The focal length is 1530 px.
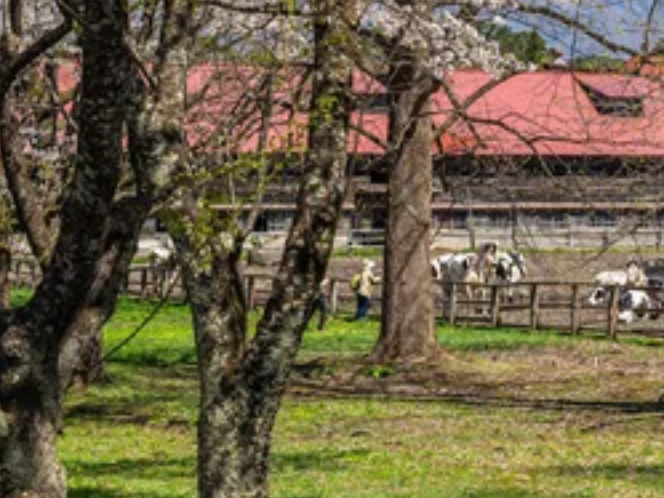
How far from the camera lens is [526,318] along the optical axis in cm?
3155

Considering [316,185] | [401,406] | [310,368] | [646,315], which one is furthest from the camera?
[646,315]

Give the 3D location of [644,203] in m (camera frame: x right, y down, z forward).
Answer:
(3.37, -0.48, 16.30)

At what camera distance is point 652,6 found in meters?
14.5

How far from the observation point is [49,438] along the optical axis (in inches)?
270

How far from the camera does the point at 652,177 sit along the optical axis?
50.9ft

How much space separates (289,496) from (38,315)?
238 inches

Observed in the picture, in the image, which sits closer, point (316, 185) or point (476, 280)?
point (316, 185)

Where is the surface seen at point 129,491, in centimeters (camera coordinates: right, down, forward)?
(-164, 198, 1291)

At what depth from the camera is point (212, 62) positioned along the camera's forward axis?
15.2 m

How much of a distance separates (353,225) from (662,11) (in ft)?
125

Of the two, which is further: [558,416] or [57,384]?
[558,416]

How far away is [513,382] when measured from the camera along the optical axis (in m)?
21.2

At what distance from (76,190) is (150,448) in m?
9.54

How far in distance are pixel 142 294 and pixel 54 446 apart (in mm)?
29684

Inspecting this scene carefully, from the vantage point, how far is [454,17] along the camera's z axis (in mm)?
19302

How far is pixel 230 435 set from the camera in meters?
8.31

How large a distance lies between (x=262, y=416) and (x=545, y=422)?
950 centimetres

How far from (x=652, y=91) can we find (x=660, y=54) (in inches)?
16.9

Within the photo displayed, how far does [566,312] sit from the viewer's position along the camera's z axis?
3233 centimetres

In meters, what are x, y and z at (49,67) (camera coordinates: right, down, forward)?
(-3.29, -2.13, 18.16)

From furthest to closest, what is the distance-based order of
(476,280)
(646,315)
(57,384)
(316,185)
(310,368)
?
(476,280)
(646,315)
(310,368)
(316,185)
(57,384)

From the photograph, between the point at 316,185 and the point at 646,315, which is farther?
the point at 646,315
